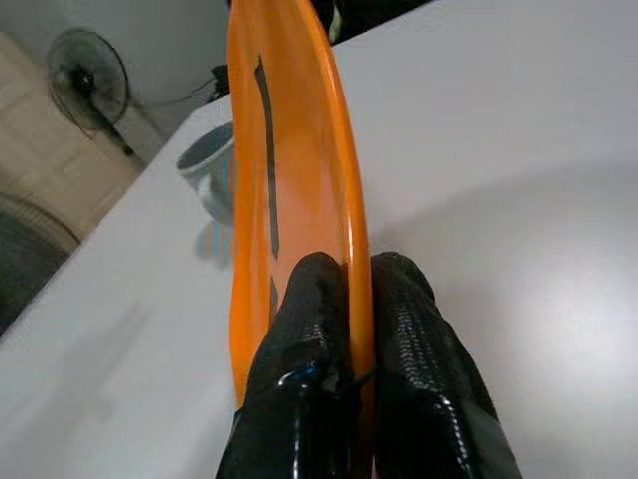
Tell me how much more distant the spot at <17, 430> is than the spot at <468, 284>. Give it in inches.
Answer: 5.8
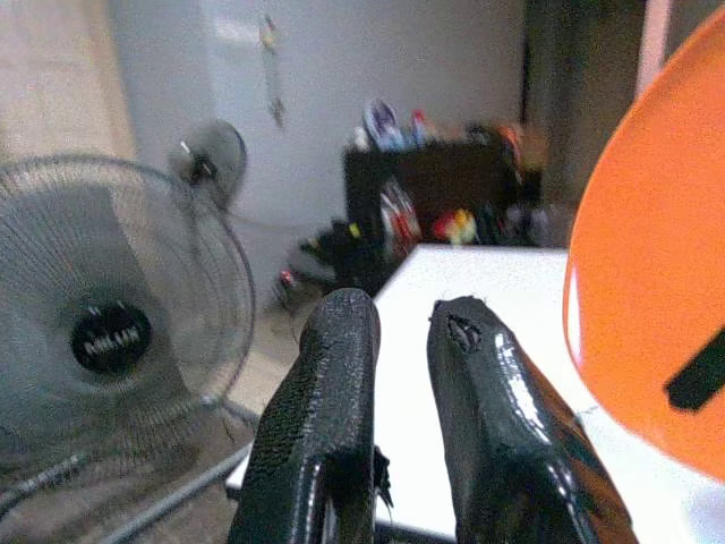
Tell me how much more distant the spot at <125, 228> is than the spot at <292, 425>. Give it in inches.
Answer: 23.1
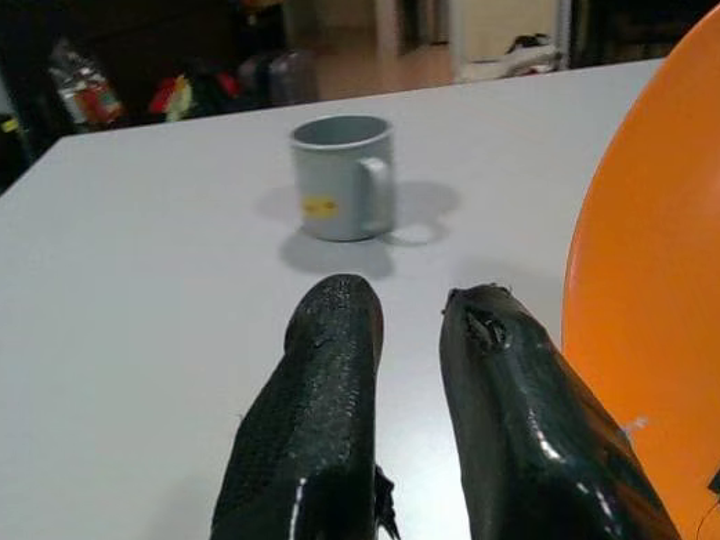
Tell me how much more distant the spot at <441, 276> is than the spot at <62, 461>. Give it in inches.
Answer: 3.7
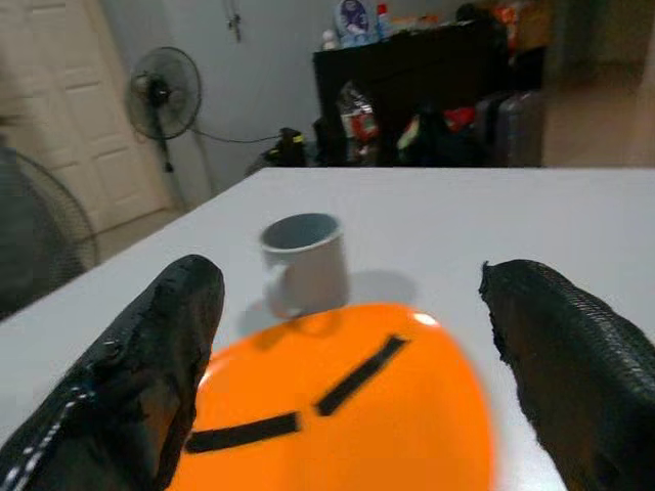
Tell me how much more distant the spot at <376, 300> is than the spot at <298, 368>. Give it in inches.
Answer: 2.5
